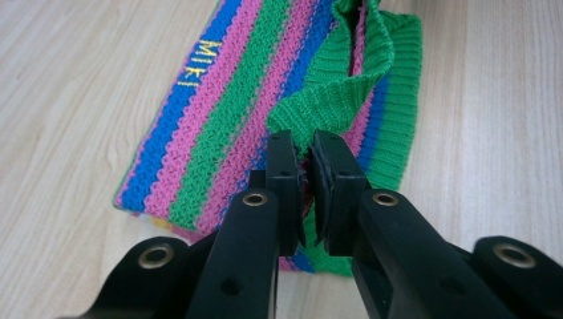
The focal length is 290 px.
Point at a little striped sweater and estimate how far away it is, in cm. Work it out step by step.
Pixel: (302, 65)
Opposite edges: (154, 120), (414, 120)
Size in the image = 414 − 154 = 260 px
Real size ≈ 12.8 cm
Depth = focal length × real size ÷ size in the image = 290 × 12.8 ÷ 260 = 14.3 cm
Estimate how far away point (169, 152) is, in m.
0.124
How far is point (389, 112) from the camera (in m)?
0.152
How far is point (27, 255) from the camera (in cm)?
16.7
